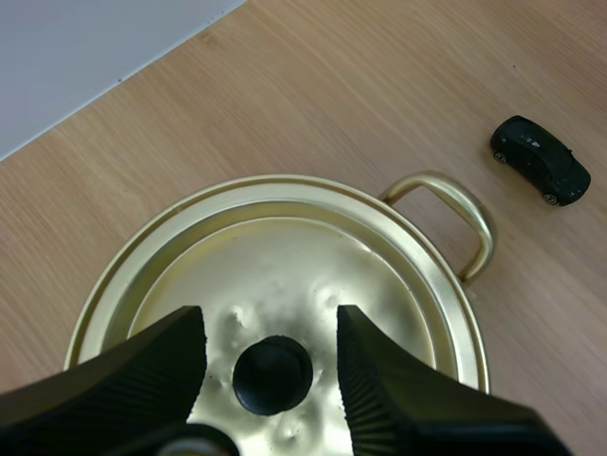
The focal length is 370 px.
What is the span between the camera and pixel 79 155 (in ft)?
0.850

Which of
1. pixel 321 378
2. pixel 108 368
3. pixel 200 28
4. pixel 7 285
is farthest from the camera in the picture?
pixel 200 28

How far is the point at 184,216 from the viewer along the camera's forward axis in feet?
0.555

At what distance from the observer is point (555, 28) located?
0.936 ft

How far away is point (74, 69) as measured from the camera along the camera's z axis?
0.277 meters

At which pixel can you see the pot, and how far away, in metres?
(453, 285), 0.159 metres

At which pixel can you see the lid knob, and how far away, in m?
(273,372), 0.126 m

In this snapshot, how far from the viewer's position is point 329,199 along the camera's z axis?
0.171 m

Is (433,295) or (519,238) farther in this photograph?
(519,238)

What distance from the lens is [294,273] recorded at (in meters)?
0.167

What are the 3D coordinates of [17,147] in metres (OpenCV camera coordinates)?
(-0.207, -0.056, 0.258)

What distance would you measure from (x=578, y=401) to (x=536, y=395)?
2.4 centimetres

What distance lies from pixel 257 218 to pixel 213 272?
0.105 feet

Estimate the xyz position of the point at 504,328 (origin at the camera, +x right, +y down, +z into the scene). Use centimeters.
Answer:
(11.9, 6.2, 22.5)

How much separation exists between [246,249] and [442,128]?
17.4 cm

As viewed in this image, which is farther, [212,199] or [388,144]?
[388,144]

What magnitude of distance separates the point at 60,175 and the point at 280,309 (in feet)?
0.657

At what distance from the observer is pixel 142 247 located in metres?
0.165

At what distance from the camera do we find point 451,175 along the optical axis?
9.95 inches
